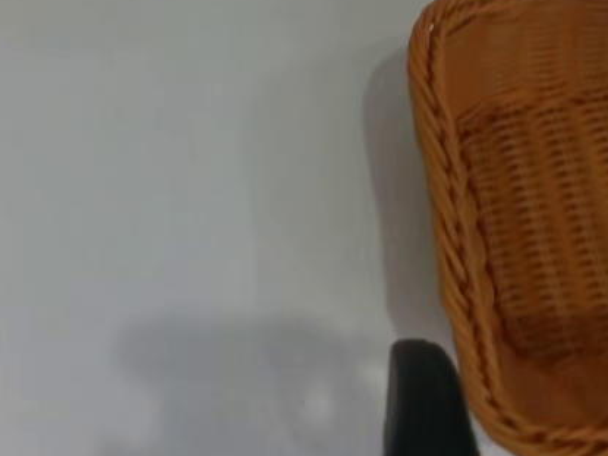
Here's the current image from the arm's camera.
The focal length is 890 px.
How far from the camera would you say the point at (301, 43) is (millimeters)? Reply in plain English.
From the viewpoint of this photo, the point at (301, 43) is 471 millimeters away.
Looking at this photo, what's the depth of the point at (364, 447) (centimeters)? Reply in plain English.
The camera sees the point at (364, 447) at a depth of 43.4 centimeters.
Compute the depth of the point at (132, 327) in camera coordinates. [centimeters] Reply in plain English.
The range from the camera to the point at (132, 327) is 44.0 centimeters.
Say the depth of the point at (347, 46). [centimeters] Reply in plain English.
Along the camera's viewing axis, the point at (347, 46) is 47.2 centimeters out.
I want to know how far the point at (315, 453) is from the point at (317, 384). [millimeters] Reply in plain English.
The distance of the point at (315, 453) from the point at (317, 384) is about 32 millimeters.
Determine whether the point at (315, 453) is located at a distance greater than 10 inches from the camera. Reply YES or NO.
YES
